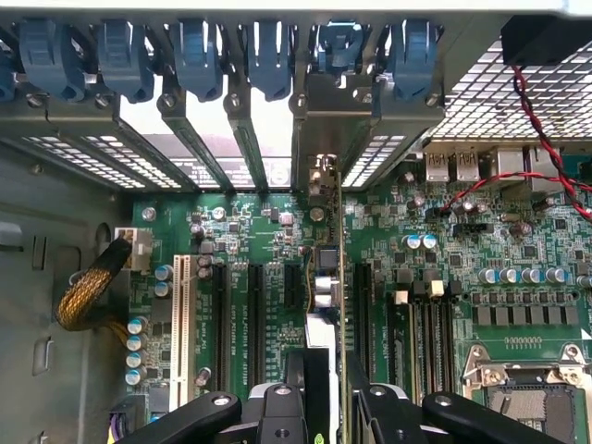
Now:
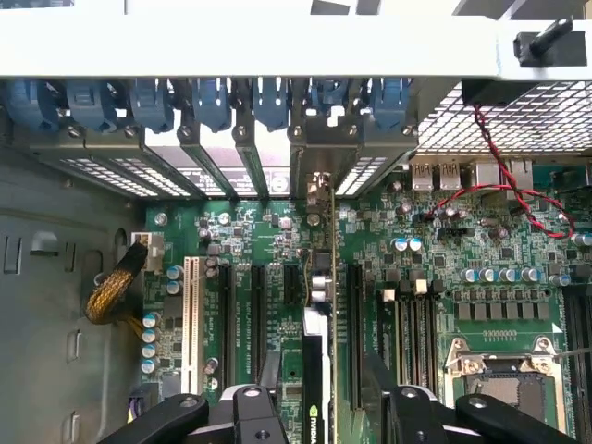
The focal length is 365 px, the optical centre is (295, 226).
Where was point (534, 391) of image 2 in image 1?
[562, 405]
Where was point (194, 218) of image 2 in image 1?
[186, 213]
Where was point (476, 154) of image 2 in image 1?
[499, 140]
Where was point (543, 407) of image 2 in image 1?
[573, 423]
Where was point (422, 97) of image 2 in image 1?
[448, 62]
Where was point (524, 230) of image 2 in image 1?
[549, 227]
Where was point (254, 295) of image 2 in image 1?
[252, 298]
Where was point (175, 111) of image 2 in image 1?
[155, 77]
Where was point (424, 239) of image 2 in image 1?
[438, 236]
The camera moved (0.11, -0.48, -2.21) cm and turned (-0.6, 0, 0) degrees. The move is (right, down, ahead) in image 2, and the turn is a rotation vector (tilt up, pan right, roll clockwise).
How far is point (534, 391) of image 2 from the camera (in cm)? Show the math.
In image 1: (562, 405)
Lens distortion: small
Without the rotation = (562, 405) rotated by (0.6, 0, 0) degrees = (561, 400)
Disparity in x = 561 - 534 = 27 px
Pixels from centre = 561 - 295 = 266 px
Depth = (focal length * move right - pixels from centre * move ahead) / disparity = (365 * 0.11 - 266 * (-2.21)) / 27 = (40.15 - (-587.86)) / 27 = 628.01 / 27 = 23.3 cm
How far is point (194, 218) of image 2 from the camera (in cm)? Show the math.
In image 1: (186, 213)
Lens distortion: small
Without the rotation = (186, 213) rotated by (0.6, 0, 0) degrees = (186, 209)
Disparity in y = 209 - 218 = -9 px, too small to triangulate
Depth: about 24.0 cm
